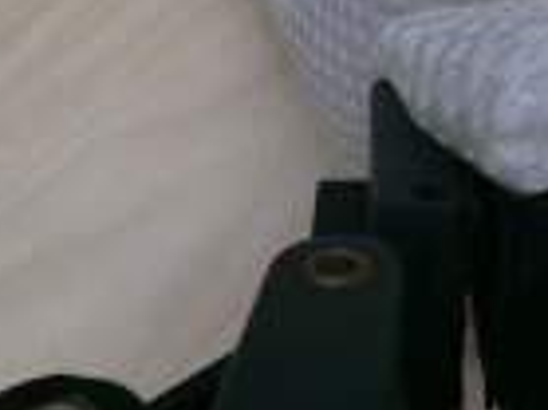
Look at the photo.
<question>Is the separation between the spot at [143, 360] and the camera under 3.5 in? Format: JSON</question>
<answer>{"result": false}</answer>
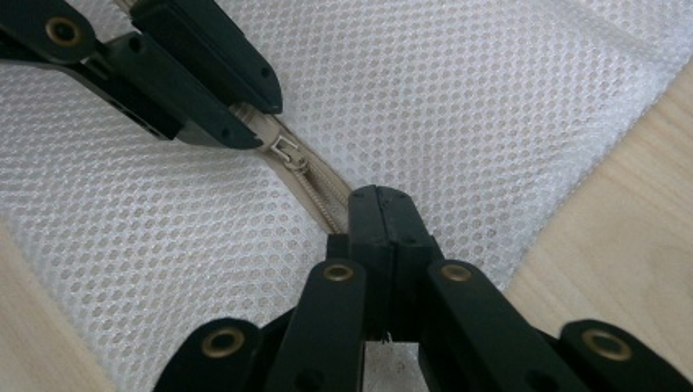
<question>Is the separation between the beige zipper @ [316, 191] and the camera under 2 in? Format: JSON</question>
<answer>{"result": false}</answer>
